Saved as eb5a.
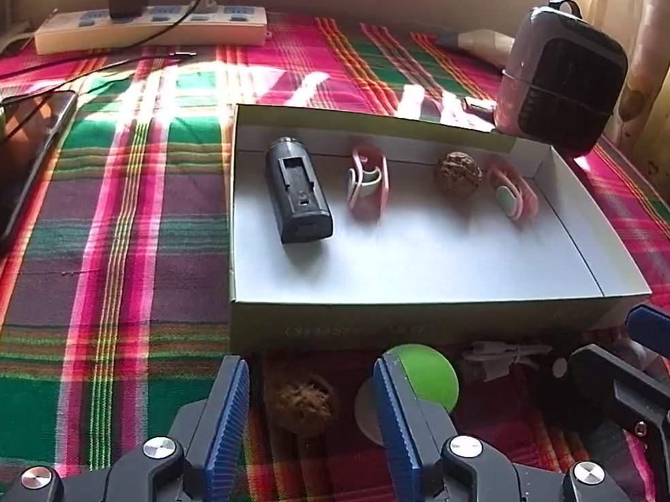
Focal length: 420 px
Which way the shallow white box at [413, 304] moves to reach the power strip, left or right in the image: left.
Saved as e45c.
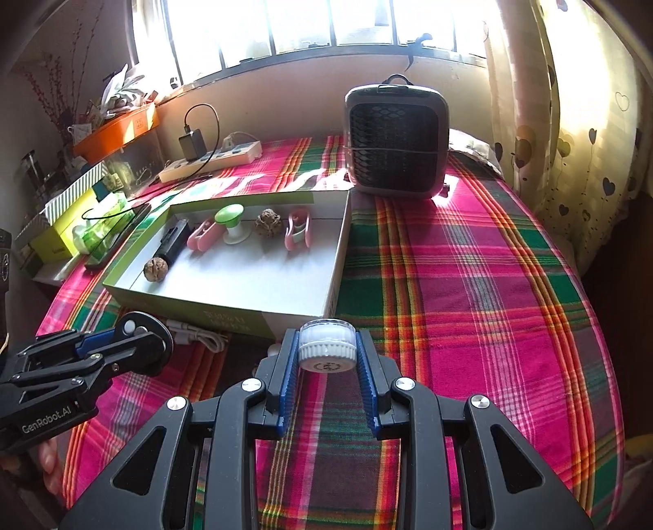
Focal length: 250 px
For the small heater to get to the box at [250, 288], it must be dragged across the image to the left.
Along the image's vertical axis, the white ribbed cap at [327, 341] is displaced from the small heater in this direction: down.
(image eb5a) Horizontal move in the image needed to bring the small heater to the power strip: left.
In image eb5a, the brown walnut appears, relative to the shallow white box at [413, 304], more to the left.
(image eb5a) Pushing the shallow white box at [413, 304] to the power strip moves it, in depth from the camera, farther
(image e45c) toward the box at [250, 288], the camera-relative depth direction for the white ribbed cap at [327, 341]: farther
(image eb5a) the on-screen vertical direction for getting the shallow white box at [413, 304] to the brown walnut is down
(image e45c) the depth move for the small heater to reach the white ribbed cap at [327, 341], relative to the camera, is closer
